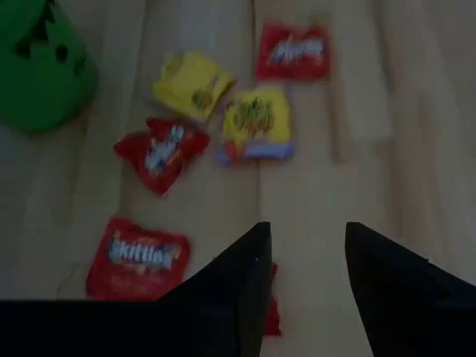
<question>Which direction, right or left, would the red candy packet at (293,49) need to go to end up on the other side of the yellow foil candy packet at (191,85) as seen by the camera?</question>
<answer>left</answer>
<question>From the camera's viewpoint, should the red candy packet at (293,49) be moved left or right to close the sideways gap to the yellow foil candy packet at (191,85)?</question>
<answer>left</answer>
